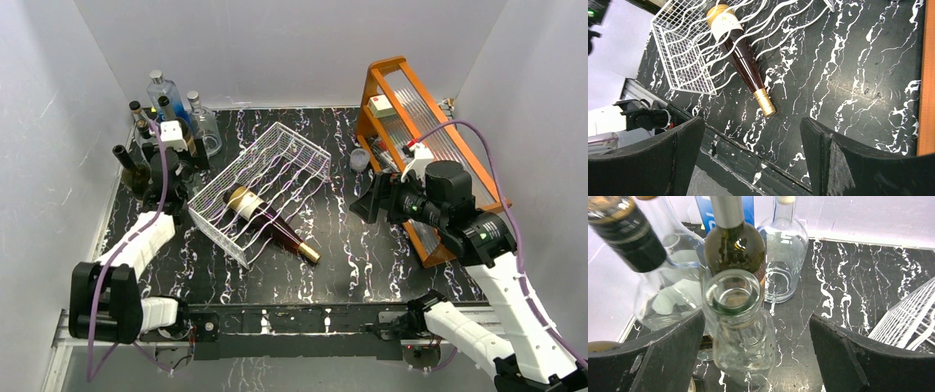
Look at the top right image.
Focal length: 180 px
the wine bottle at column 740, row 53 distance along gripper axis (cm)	26.9
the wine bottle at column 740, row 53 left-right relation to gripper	left
